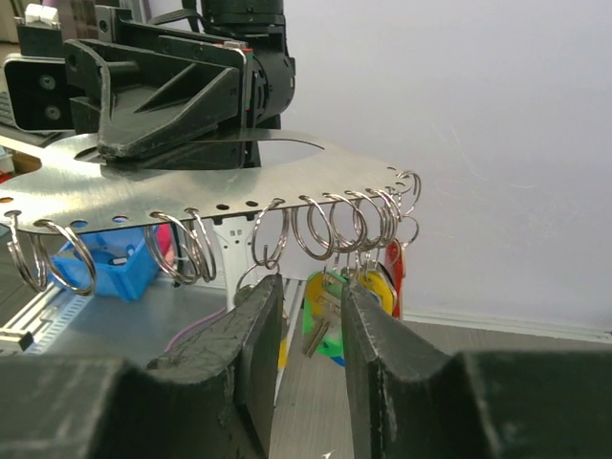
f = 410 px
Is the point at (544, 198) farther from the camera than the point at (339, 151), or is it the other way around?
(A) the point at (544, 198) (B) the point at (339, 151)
A
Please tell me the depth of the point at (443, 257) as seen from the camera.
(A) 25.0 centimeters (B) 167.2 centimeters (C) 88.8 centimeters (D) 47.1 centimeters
C
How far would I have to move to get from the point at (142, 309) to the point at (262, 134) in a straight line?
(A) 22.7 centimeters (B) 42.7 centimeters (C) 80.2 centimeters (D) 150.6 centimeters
C
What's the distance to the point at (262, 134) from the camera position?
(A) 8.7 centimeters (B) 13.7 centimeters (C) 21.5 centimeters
C
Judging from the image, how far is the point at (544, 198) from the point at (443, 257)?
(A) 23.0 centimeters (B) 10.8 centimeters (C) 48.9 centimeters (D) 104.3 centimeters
A
